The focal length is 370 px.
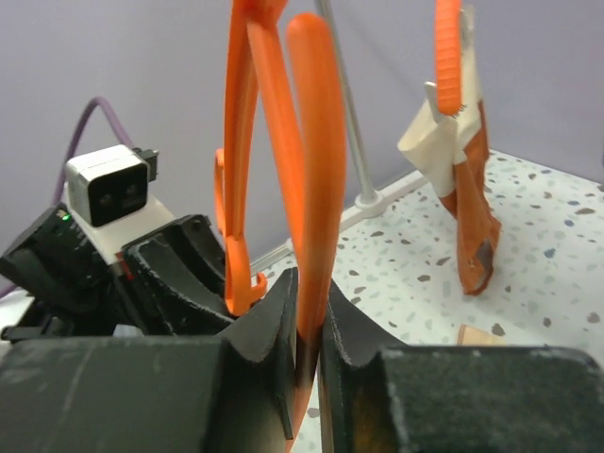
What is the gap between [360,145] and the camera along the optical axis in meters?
0.647

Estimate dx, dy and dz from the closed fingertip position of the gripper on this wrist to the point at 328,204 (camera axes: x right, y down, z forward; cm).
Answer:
(0.5, -2.4, -7.4)

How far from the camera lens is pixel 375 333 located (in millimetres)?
82

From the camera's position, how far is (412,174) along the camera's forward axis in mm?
760

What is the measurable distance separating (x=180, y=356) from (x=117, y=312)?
28.6cm

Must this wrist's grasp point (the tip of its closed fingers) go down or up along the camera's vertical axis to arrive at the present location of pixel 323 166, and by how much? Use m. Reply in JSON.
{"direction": "up", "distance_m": 0.030}

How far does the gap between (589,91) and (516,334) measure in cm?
38.8

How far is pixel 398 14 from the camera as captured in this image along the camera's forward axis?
0.691m

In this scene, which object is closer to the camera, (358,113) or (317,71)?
(317,71)

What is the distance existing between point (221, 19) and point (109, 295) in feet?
1.553

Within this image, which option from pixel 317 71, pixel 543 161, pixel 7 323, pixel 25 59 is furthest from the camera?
pixel 543 161

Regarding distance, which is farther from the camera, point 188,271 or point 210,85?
point 210,85

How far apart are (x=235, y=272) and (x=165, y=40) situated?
19.77 inches

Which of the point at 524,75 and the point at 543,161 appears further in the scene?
the point at 543,161

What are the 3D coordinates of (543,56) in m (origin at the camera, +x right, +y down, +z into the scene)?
(0.371, -0.280, 0.583)

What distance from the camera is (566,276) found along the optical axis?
496mm

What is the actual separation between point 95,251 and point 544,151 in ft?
2.393

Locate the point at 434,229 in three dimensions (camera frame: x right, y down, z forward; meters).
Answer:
(0.217, -0.004, 0.644)

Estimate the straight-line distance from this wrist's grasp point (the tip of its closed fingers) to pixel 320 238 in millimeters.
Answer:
71

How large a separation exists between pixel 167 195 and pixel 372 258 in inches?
14.70

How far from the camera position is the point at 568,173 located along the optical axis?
649 mm

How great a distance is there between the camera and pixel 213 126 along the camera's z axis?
2.087ft

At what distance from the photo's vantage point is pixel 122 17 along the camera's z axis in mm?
516

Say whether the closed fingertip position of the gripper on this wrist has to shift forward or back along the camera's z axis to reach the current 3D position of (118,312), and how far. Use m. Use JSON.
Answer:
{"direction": "forward", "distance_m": 0.135}

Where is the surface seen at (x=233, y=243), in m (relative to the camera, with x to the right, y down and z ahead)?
(-0.038, 0.006, 0.188)

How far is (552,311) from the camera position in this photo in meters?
0.465

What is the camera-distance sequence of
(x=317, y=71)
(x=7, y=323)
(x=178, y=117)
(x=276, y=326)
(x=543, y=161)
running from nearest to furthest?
(x=317, y=71), (x=276, y=326), (x=7, y=323), (x=178, y=117), (x=543, y=161)
